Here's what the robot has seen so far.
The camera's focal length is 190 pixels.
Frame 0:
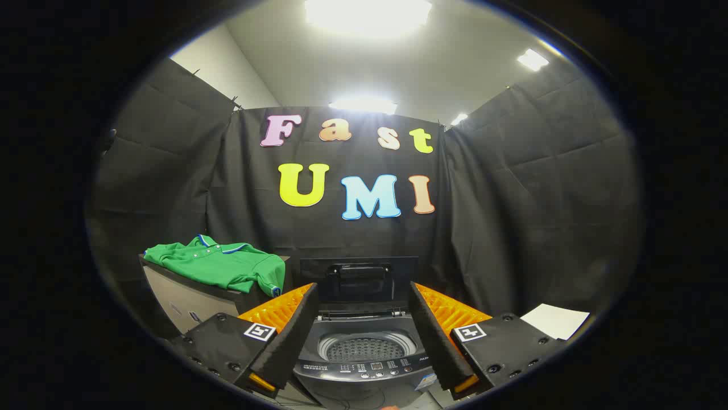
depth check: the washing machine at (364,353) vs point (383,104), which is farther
point (383,104)

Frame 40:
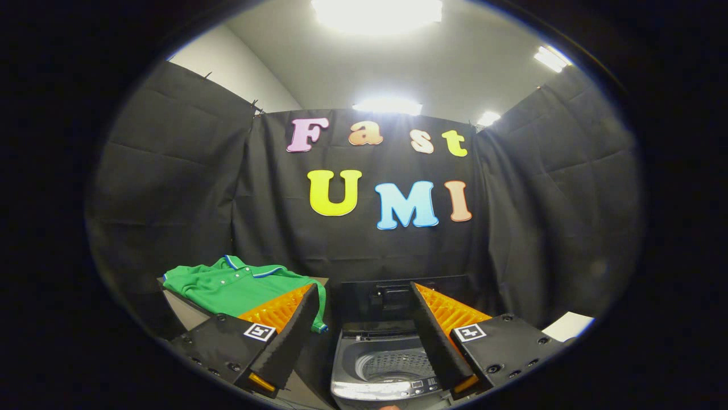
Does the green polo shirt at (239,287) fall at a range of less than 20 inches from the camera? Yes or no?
yes

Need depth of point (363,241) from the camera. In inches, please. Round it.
40 inches

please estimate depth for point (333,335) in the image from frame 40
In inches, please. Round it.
16 inches

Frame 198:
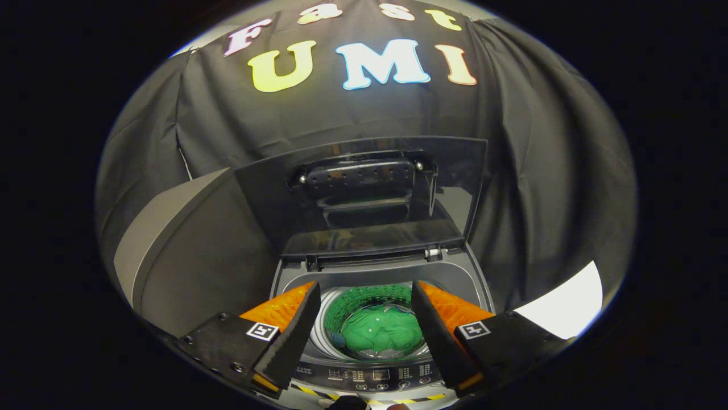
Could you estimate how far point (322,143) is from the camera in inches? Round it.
28 inches

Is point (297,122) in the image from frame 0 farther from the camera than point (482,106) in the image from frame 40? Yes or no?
no

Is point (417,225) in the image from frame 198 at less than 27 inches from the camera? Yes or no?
yes

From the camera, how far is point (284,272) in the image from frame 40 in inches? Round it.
15 inches

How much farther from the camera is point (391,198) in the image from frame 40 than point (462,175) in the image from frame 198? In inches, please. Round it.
32 inches

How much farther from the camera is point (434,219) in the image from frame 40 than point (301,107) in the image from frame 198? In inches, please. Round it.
17 inches

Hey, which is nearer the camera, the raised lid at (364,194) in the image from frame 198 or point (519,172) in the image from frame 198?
the raised lid at (364,194) in the image from frame 198

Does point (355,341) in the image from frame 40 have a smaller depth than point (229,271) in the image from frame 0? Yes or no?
no

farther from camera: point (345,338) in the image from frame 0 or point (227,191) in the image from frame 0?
point (227,191) in the image from frame 0

